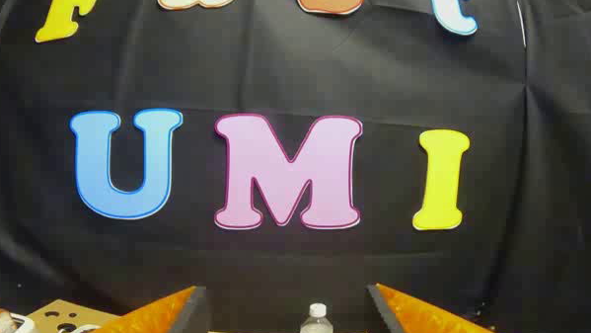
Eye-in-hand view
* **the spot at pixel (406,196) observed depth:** 771 millimeters
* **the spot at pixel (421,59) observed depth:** 779 millimeters
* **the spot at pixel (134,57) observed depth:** 744 millimeters
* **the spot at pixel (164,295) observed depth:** 726 millimeters
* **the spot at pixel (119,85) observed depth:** 740 millimeters
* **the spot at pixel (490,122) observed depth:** 791 millimeters
